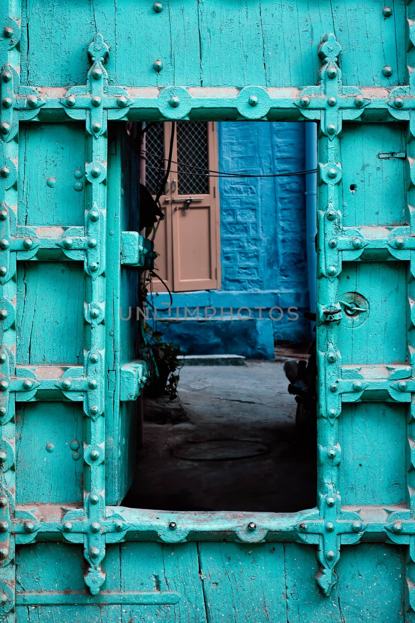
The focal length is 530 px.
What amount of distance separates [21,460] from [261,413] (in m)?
3.07

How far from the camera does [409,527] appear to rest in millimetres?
2199

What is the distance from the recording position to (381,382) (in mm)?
2221

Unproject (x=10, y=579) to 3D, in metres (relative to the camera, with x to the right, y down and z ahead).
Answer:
(-0.82, 1.11, 2.22)

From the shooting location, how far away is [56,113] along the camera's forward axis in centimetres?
223

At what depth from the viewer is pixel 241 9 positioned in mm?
2279

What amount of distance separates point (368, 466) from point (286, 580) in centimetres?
59

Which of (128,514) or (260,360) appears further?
(260,360)

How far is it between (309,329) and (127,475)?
6361 millimetres

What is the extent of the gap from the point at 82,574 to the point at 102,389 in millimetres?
785

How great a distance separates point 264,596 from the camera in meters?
2.25

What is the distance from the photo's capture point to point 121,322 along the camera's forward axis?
2514mm

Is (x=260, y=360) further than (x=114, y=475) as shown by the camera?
Yes

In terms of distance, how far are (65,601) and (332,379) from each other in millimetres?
1449

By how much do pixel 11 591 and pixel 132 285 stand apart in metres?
1.58

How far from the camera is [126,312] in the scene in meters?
2.67

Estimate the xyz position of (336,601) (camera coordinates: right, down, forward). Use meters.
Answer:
(0.54, 1.21, 2.24)

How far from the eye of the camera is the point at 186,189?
27.4 ft

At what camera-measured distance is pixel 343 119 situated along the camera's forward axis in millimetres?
2225

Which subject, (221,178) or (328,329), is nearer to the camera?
(328,329)

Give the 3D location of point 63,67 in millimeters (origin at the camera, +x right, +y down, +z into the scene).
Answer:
(-613, -1034, 2268)
